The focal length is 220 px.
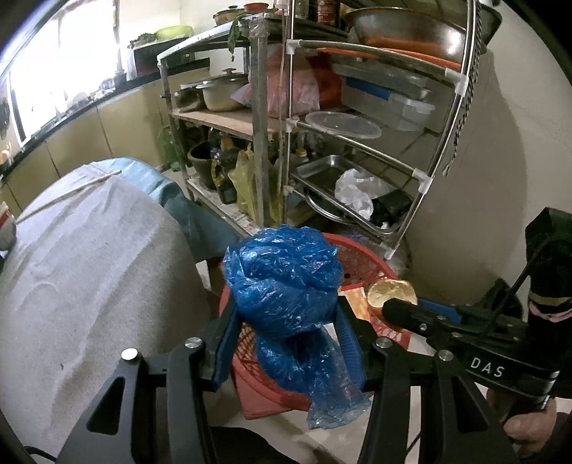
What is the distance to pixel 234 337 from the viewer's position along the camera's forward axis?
9.0 centimetres

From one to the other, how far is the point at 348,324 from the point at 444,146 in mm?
331

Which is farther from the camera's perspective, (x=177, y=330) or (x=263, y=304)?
(x=177, y=330)

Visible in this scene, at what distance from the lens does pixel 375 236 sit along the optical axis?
46.5 centimetres

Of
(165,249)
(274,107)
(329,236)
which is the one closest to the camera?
(165,249)

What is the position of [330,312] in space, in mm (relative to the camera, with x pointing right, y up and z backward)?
(23, -34, -106)

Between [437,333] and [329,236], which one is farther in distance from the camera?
[329,236]

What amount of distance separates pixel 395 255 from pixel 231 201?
0.674 meters

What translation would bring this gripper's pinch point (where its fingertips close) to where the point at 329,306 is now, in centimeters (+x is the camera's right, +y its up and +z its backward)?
(2.2, 0.4, 2.5)

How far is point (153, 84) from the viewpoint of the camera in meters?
0.968

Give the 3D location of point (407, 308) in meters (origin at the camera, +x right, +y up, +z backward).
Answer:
(0.087, -0.045, -0.136)

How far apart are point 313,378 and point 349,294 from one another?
0.214 metres

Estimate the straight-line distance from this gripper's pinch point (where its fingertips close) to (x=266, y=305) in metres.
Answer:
0.036

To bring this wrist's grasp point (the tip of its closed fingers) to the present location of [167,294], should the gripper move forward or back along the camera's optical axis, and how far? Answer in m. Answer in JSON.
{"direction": "forward", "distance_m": 0.073}

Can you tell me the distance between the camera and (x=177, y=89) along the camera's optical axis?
1110 millimetres

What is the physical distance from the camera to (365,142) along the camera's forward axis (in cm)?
37.8

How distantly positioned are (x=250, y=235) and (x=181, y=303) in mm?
592

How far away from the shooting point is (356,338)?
80 mm

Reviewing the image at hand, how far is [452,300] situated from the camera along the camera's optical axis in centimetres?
75.0

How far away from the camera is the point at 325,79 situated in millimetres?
516

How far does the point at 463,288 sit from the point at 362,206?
2.162ft

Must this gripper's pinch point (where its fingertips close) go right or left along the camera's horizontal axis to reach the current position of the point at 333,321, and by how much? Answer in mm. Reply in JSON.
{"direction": "right", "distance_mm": 25}

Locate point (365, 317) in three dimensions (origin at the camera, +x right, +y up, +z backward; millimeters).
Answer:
(119, -108, -303)

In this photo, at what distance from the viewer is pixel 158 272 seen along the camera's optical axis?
0.210 meters

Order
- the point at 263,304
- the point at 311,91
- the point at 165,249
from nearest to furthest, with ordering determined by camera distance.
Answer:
the point at 263,304, the point at 165,249, the point at 311,91

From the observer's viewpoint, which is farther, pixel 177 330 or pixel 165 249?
pixel 165 249

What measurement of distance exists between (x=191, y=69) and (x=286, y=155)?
139.9 centimetres
